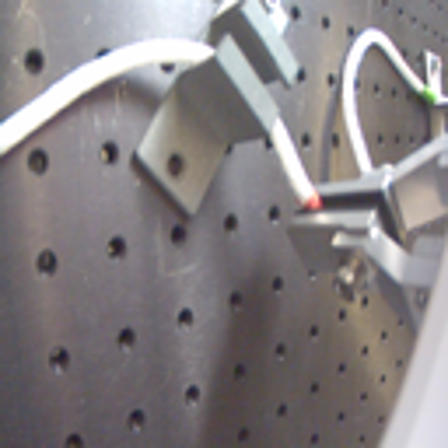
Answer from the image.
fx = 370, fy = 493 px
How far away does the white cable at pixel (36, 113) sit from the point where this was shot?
Close to 0.099m.

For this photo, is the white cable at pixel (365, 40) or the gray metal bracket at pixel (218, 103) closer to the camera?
The gray metal bracket is closest.

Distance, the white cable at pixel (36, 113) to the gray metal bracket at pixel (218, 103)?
About 0.060m.

